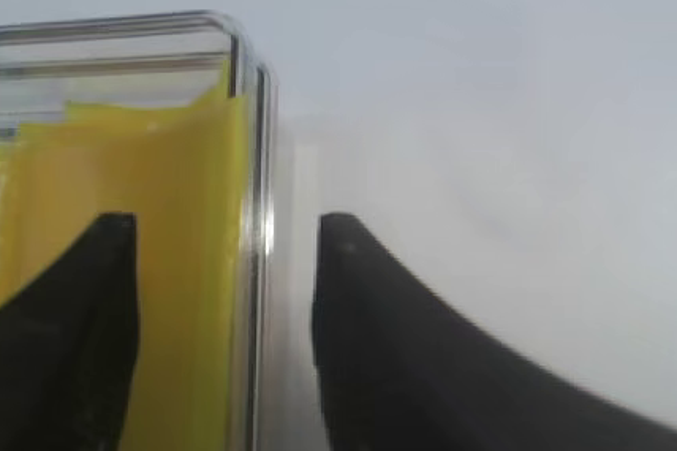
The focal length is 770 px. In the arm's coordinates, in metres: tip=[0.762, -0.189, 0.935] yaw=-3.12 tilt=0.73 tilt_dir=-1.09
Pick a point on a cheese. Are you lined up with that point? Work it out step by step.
Cheese: at (166, 231)
Where the gripper would land if it went straight down: (356, 292)
Offset right in the image ≈ -0.032 m
Offset up in the image ≈ 0.012 m
Image right, in the arm's axes = (cos(yaw), sin(yaw)) = (cos(-3.12), sin(-3.12)) = (-1.000, -0.022)
Image up, in the arm's axes = (-sin(yaw), cos(yaw)) = (0.022, -1.000)
Move = offset right × image right + offset up × image up = -0.032 × (-1.000, -0.022) + 0.012 × (0.022, -1.000) = (0.032, -0.011) m
New position = tip + move = (0.762, -0.189) + (0.032, -0.011) = (0.794, -0.200) m
Distance to move = √(0.032² + (-0.011)²) = 0.034 m
Lined up (within 0.02 m)? 0.034 ≥ 0.02, so no
